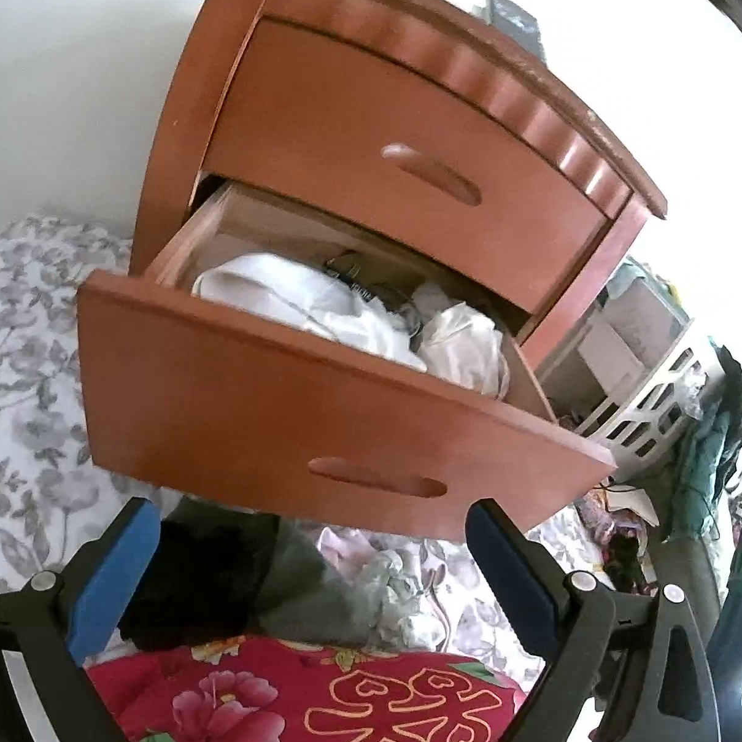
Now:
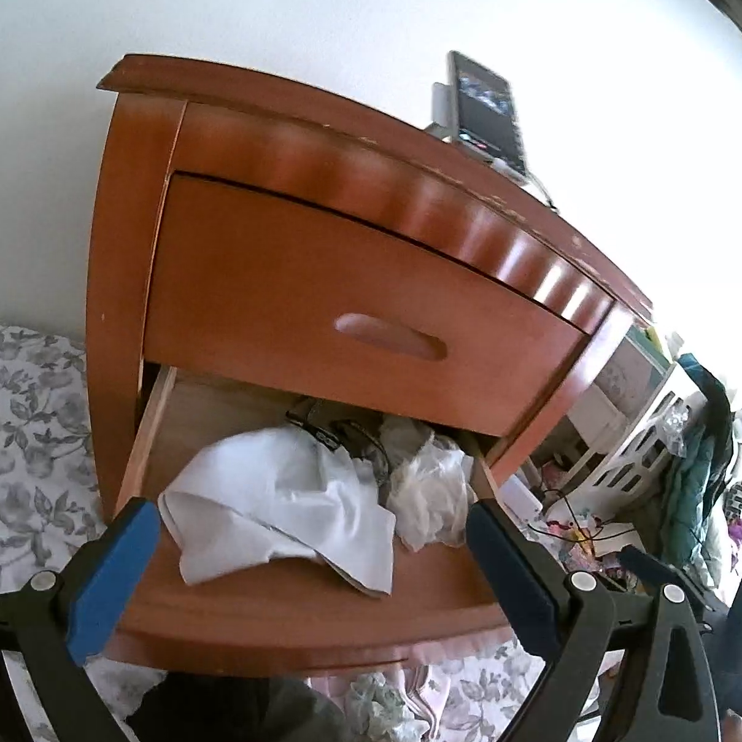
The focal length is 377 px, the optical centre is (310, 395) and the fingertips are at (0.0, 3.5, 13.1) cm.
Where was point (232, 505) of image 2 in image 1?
[271, 288]
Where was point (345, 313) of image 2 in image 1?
[392, 143]
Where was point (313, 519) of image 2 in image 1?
[348, 336]
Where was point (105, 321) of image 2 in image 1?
[175, 128]
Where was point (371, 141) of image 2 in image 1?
[420, 3]
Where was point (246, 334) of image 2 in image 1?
[303, 151]
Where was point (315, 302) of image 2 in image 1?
[366, 130]
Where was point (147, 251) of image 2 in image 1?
[228, 71]
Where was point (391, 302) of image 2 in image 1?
[432, 141]
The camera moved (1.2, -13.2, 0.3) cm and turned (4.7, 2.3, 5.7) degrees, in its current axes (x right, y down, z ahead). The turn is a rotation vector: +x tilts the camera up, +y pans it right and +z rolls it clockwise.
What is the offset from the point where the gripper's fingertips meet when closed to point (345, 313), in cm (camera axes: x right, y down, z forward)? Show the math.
Match in image 1: (392, 143)
Lens distortion: too large to triangulate
Depth ≈ 27.1 cm
Right of the camera = (x − centre x) × depth ÷ focal length = (345 − 310) × 27.1 ÷ 377 = 2.5 cm
Down from the camera = (y − centre y) × depth ÷ focal length = (313 − 395) × 27.1 ÷ 377 = -5.9 cm
Offset = (right, down, depth) − fingertips = (2.5, -5.9, 27.1) − (0.0, 3.5, 13.1) = (2.5, -9.4, 14.0) cm
Between the fingers? no
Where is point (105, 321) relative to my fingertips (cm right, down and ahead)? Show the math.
Match in image 1: (175, 128)
Lens distortion: too large to triangulate
Depth ≈ 24.6 cm
Right of the camera ≈ -15.2 cm
Down from the camera ≈ -5.5 cm
Offset = (right, down, depth) − fingertips = (-15.2, -5.5, 24.6) − (0.0, 3.5, 13.1) = (-15.2, -9.0, 11.5) cm
Between the fingers? no
